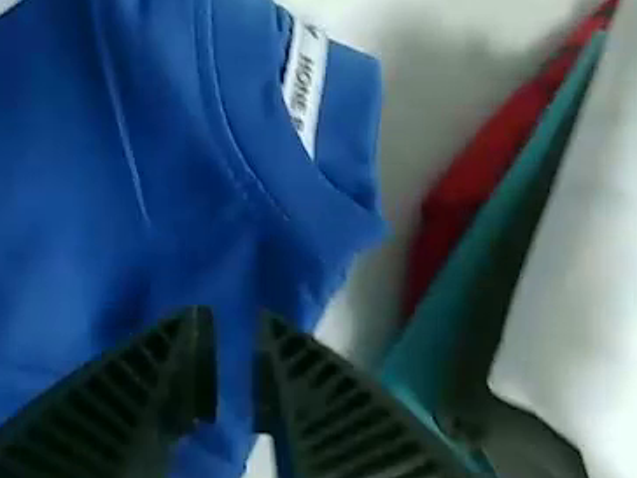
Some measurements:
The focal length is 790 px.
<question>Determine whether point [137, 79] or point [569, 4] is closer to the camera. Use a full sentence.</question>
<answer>In the comparison between point [137, 79] and point [569, 4], the closer to the camera is point [137, 79].</answer>
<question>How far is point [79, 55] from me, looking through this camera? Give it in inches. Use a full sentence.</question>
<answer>The distance from the camera to point [79, 55] is 8.0 in.</answer>
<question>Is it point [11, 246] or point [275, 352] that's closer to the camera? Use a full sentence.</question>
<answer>When point [11, 246] and point [275, 352] are compared by distance to the camera, the closer is point [275, 352].</answer>
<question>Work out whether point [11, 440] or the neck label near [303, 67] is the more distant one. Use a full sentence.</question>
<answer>Of point [11, 440] and the neck label near [303, 67], the one farther from the camera is the neck label near [303, 67].</answer>
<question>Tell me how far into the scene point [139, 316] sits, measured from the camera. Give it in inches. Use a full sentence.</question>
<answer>From where the picture was taken, point [139, 316] is about 8.1 in away.</answer>
